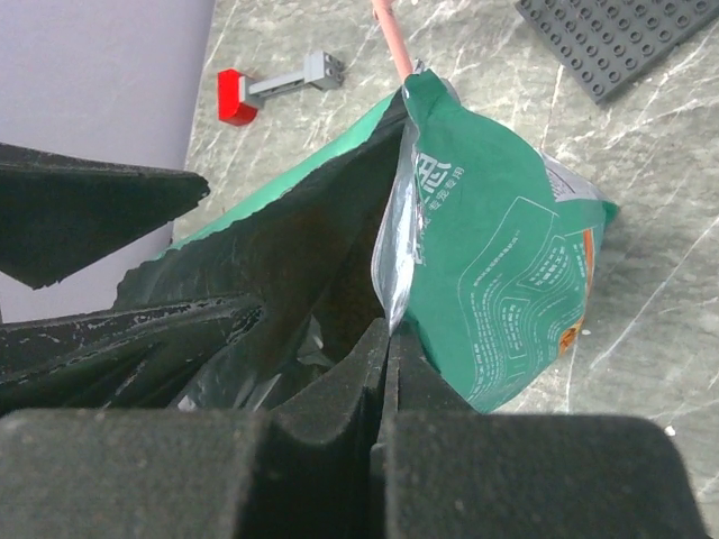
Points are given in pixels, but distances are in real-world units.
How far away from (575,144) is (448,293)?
1.193 ft

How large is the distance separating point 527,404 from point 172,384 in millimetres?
381

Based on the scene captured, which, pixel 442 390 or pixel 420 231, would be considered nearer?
pixel 442 390

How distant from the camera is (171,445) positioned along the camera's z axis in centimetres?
3.3

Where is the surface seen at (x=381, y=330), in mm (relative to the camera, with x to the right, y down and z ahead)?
(6, 16, 129)

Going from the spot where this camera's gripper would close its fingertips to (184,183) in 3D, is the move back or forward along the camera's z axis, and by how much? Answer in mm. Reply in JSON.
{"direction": "forward", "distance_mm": 48}

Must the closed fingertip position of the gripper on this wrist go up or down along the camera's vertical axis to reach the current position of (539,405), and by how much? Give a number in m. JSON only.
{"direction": "down", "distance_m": 0.113}

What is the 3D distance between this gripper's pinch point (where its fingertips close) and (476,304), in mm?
29

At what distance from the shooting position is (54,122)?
2.061 ft

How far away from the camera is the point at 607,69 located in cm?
40.3

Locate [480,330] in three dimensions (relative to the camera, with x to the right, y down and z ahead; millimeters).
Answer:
(40, 20, 158)

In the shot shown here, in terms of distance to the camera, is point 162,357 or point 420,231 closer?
point 420,231

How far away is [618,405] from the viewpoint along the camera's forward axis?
0.414 metres

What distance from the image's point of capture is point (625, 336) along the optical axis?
411 mm

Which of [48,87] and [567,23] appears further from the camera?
[48,87]

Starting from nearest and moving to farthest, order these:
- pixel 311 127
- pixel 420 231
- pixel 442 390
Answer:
pixel 442 390, pixel 420 231, pixel 311 127

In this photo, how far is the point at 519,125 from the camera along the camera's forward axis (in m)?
0.465

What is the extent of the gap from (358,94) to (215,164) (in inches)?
9.71

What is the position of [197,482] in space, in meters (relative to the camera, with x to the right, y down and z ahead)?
(-0.010, 0.013, 0.032)

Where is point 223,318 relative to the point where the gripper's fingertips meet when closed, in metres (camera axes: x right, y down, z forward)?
(-0.052, -0.003, 0.009)

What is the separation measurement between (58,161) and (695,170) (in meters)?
0.439

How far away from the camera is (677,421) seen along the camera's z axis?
0.387 metres

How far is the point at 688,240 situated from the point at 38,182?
17.24 inches

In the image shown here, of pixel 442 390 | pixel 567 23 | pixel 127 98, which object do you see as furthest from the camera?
pixel 127 98

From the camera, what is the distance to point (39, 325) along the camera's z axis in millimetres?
130

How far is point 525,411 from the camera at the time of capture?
0.460 m

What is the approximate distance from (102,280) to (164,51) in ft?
1.101
